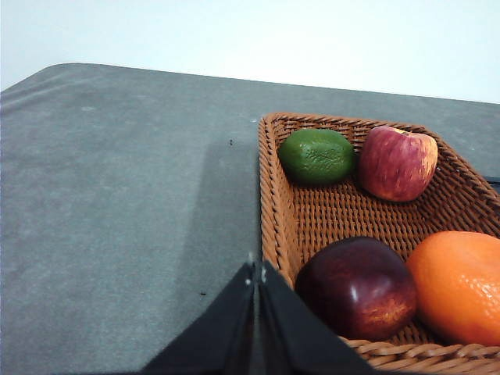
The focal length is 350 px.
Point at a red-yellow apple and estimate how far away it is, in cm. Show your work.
Pixel: (398, 159)
Opposite edges: (389, 200), (404, 131)
Size in the image = √((404 − 389)² + (200 − 131)²) = 71 px
True size ≈ 6.6 cm
Depth = focal length × true size ÷ size in the image = 350 × 6.6 ÷ 71 = 32.5 cm
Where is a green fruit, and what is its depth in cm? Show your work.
Pixel: (316, 156)
Opposite edges: (316, 129), (316, 184)
Size in the image = 184 − 129 = 55 px
True size ≈ 5.6 cm
Depth = focal length × true size ÷ size in the image = 350 × 5.6 ÷ 55 = 35.6 cm
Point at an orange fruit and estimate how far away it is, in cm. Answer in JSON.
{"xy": [454, 266], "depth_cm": 21.3}
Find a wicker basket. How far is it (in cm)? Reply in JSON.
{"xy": [305, 219], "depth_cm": 32.8}
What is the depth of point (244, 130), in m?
0.503
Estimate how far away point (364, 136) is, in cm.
40.9
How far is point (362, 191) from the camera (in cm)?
37.6
